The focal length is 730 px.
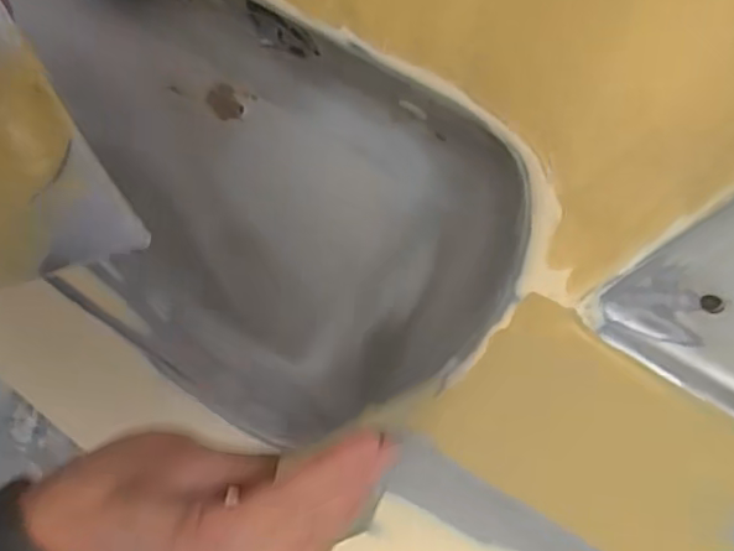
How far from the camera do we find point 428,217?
1.288 feet

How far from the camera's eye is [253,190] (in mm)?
439

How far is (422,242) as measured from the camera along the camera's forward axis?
0.401m

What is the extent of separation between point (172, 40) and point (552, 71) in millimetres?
240

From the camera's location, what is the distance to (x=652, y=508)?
35.4 centimetres

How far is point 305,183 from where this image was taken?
424 millimetres

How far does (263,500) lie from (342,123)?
0.672ft

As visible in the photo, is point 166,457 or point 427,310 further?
point 427,310

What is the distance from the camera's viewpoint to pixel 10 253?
0.287 meters

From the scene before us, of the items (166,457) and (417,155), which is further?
(417,155)

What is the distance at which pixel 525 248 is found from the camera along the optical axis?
31.6 cm

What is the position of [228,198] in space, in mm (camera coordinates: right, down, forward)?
(-87, -48, 449)

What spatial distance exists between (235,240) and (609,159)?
0.808 feet

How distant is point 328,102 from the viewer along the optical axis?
0.392 m

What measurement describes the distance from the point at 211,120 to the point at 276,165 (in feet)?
0.165

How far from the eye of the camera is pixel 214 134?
0.437 meters

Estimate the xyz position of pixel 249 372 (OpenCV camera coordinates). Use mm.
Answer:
(-80, 65, 480)

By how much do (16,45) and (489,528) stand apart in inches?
13.52

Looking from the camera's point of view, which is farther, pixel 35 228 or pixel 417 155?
pixel 417 155

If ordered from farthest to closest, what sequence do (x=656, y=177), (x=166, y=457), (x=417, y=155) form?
(x=417, y=155), (x=166, y=457), (x=656, y=177)

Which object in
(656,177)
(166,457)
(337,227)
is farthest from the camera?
(337,227)

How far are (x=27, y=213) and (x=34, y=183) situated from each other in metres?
0.012

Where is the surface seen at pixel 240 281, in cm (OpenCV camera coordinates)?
(-8.3, 0.4, 46.6)
